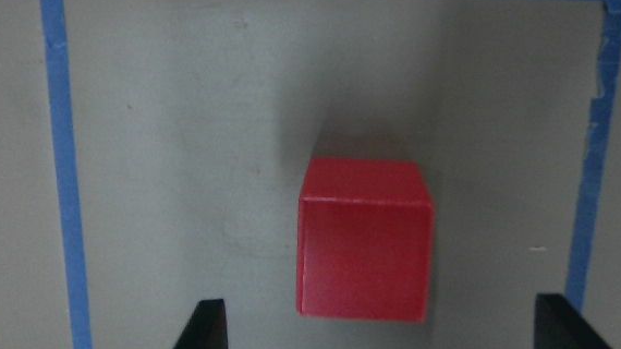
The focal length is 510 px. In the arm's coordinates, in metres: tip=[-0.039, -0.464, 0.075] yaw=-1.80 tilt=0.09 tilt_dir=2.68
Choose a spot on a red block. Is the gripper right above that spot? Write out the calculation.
Red block: at (364, 208)
Going straight down, the gripper lands at: (373, 272)
Error right in the image ≈ -0.004 m
Error up in the image ≈ 0.024 m
Image right, in the arm's axes = (cos(yaw), sin(yaw)) = (cos(-1.80), sin(-1.80)) = (-0.227, -0.974)
Image up, in the arm's axes = (-sin(yaw), cos(yaw)) = (0.974, -0.227)
Move = error right · image right + error up · image up = -0.004 · (-0.227, -0.974) + 0.024 · (0.974, -0.227) = (0.024, -0.002) m
New position = tip + move = (-0.039, -0.464) + (0.024, -0.002) = (-0.015, -0.466) m
Length of the move = √(0.024² + (-0.002)²) = 0.024 m
Lined up (within 0.02 m)? 0.024 ≥ 0.02, so no
